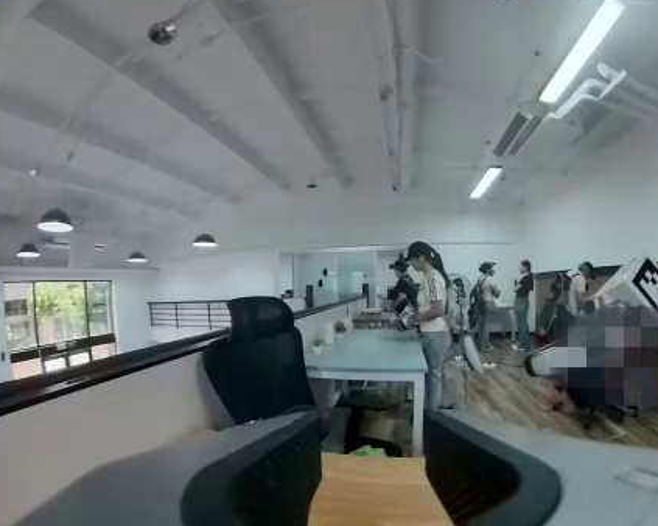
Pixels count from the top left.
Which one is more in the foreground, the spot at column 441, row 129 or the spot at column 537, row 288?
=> spot at column 441, row 129
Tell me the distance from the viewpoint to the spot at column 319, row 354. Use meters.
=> 1.47
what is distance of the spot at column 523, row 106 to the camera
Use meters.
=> 1.67
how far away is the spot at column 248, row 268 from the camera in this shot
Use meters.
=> 6.07
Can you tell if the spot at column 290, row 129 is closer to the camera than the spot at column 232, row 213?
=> Yes
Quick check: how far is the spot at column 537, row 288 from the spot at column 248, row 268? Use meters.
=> 6.80
